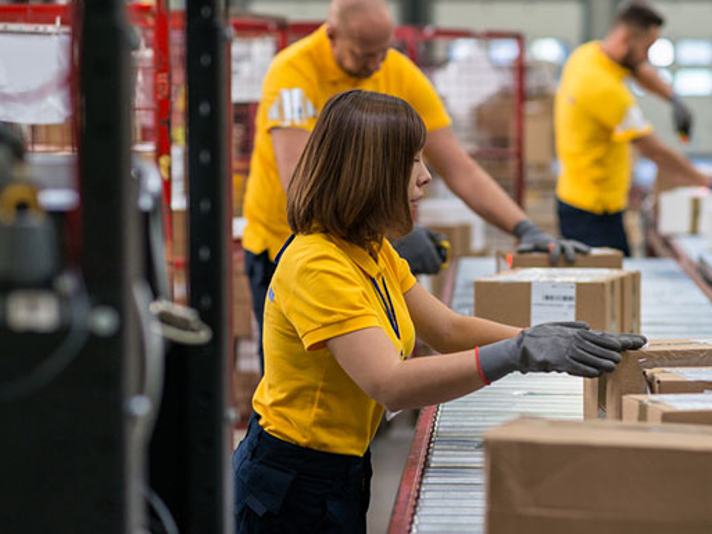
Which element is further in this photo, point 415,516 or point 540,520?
point 415,516

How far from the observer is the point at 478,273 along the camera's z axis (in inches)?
216

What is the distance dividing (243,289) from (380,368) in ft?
13.0

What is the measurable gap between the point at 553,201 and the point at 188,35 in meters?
9.30

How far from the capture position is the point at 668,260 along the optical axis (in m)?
5.96

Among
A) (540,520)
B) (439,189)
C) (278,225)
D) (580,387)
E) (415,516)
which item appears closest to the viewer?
(540,520)

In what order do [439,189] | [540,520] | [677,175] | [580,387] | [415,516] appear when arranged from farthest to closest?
[439,189], [677,175], [580,387], [415,516], [540,520]

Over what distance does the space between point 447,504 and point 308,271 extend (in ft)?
1.70

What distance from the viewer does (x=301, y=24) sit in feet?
21.9

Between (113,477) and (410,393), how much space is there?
1021 mm

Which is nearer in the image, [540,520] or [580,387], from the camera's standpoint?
[540,520]

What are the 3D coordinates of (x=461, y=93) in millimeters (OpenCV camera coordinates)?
(722, -1188, 8154)

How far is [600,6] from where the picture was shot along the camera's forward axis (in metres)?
18.5

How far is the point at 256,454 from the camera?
99.1 inches

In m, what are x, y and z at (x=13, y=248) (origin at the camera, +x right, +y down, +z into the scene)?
(-0.35, -0.02, 1.22)

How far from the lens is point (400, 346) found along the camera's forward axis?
2493mm

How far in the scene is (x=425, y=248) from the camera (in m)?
3.76

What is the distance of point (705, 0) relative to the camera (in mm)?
18398

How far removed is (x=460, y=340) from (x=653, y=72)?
4234 mm

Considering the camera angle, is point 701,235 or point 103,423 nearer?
point 103,423

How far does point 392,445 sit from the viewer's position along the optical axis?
20.6 feet

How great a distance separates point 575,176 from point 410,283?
11.0ft

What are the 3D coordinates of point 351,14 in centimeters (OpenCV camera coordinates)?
(-1, -79, 375)
